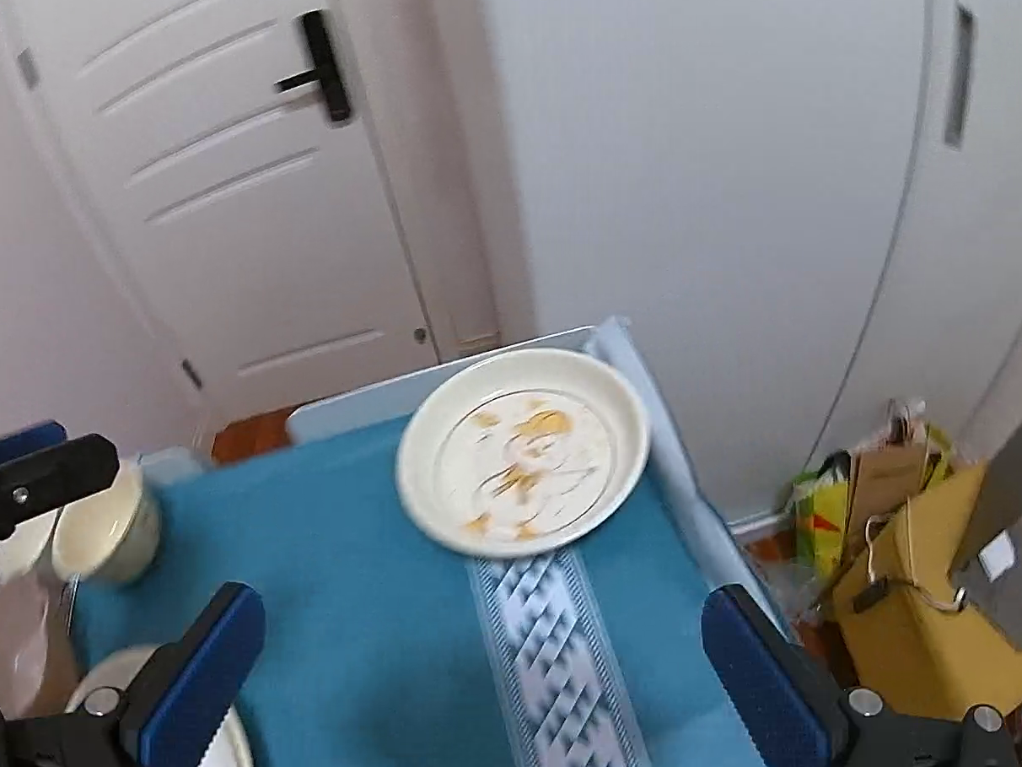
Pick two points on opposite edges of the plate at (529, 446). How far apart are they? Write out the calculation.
True span ≈ 18.9 cm
Edges: (406, 511), (637, 395)
Span in the image = √((637 − 406)² + (511 − 395)²) = 258 px
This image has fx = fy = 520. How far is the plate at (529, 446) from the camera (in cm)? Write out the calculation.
Depth = focal length × true span / span in the image = 520 × 18.9 / 258 = 38.1 cm
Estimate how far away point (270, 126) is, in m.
0.945
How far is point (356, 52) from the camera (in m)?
0.850
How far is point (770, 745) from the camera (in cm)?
7.3
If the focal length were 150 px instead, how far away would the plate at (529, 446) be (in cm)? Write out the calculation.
Depth = focal length × true span / span in the image = 150 × 18.9 / 258 = 11.0 cm
